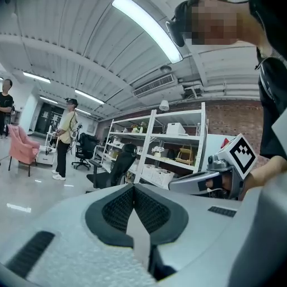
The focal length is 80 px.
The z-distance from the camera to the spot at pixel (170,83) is 1.65 meters.
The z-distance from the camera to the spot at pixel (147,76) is 1.84 meters.
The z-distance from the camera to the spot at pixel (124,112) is 3.84 meters.
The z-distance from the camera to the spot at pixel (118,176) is 1.18 meters.
